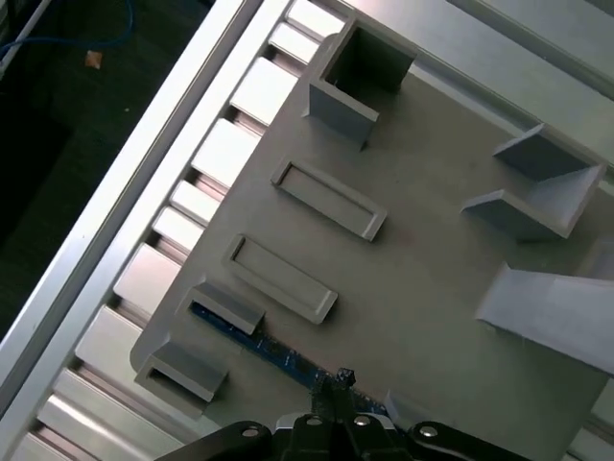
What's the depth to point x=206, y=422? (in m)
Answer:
Roughly 0.198 m.
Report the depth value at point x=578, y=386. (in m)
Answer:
Roughly 0.193 m.
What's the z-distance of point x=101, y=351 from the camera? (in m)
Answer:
Roughly 0.202 m.
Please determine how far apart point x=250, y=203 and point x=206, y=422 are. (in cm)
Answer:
Roughly 11.7 cm.
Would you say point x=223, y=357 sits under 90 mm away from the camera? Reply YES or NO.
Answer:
NO.
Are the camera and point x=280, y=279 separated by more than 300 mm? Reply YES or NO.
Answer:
NO.
